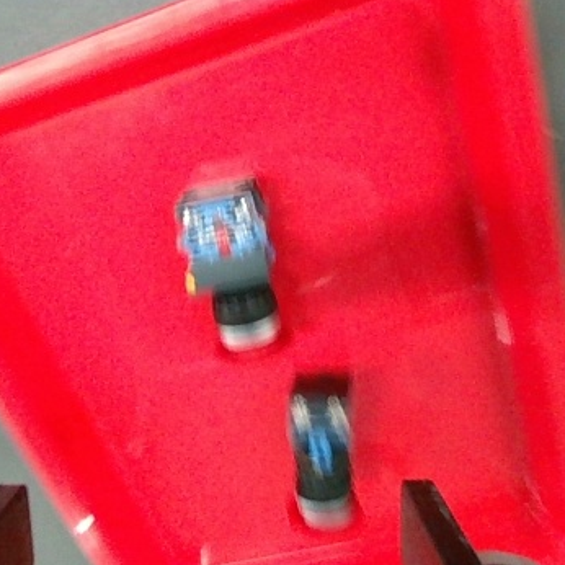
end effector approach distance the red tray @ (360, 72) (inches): 4.0
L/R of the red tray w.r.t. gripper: right
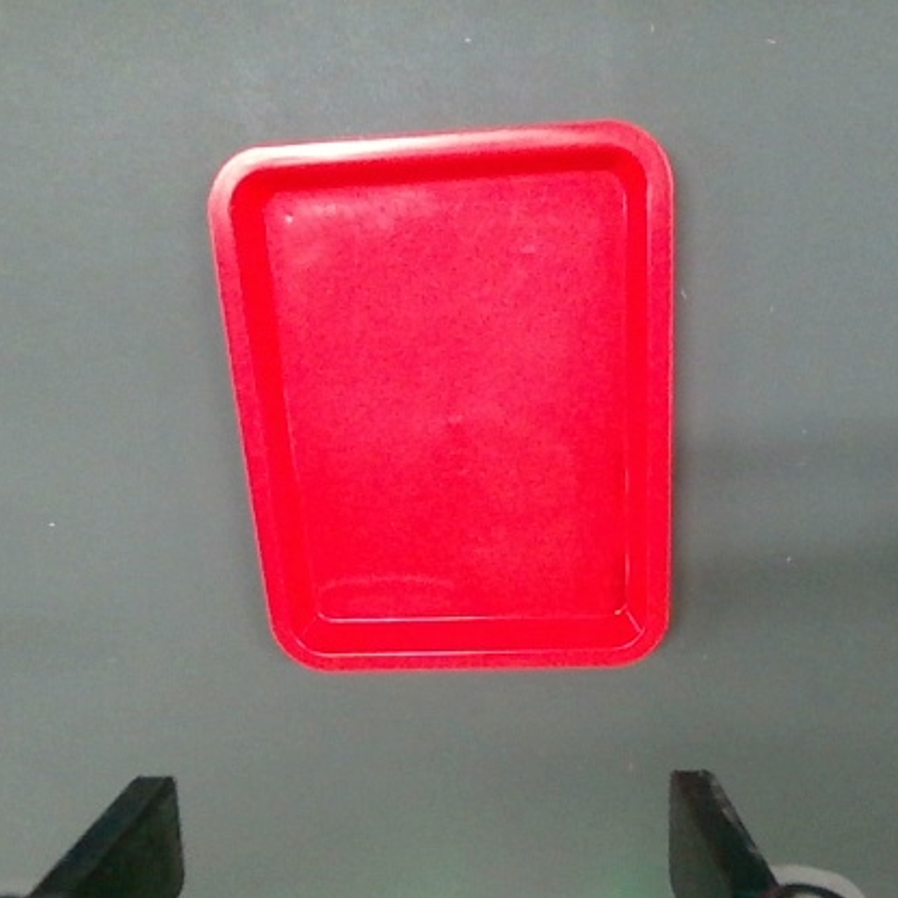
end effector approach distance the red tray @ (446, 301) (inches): 14.4
